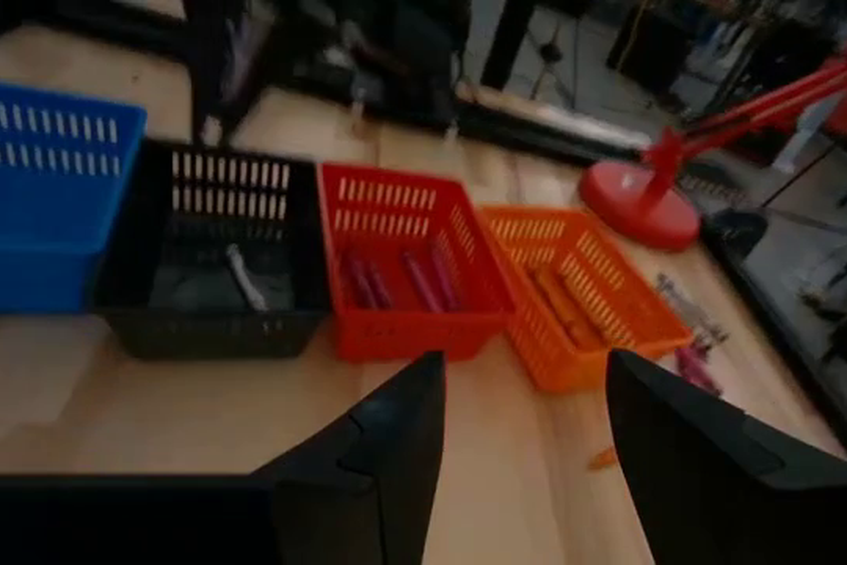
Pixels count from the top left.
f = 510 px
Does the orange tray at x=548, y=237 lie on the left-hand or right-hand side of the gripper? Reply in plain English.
Right for the orange tray at x=548, y=237.

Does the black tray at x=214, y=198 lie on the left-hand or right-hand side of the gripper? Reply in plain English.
Left for the black tray at x=214, y=198.

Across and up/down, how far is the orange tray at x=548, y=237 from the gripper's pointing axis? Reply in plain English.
Move the gripper 4.7 cm to the right and 6.0 cm down.

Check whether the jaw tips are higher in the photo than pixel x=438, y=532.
Yes.

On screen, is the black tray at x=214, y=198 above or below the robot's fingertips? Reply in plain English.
In the photo, the black tray at x=214, y=198 is above the robot's fingertips.

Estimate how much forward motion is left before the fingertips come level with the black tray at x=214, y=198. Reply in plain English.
Estimated 25.4 cm.

